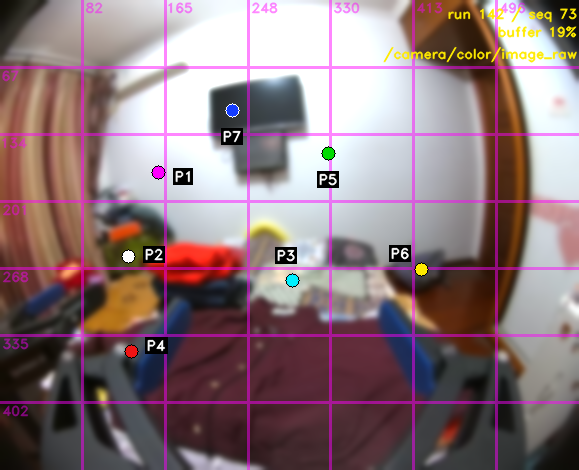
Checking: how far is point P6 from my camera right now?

1.45 m

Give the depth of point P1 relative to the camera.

1.75 m

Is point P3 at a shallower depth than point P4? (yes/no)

No

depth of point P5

1.60 m

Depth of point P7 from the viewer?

1.49 m

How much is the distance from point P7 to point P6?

1.90 m

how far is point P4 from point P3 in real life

0.70 m

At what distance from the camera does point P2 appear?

1.50 m

